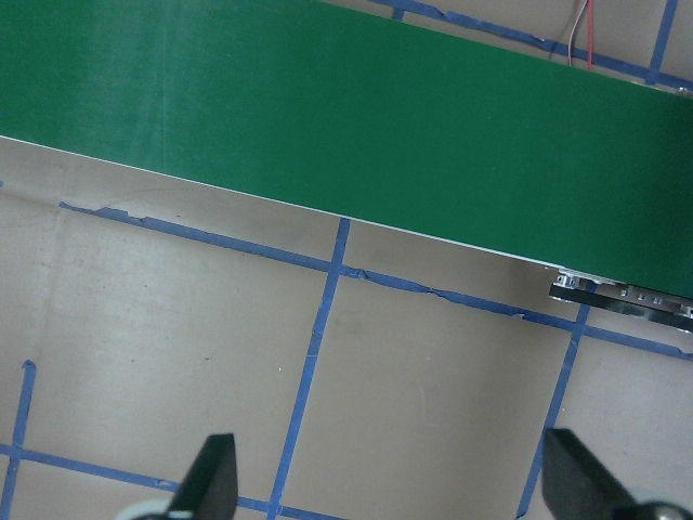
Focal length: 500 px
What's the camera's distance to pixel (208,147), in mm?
375 mm, roughly.
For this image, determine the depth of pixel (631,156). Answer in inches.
Roughly 15.3 in from the viewpoint.
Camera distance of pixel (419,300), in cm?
Approximately 46.9 cm.
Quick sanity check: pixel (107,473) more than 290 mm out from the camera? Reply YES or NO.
YES
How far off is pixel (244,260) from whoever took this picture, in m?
Somewhere near 0.459 m.
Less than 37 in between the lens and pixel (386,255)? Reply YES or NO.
YES
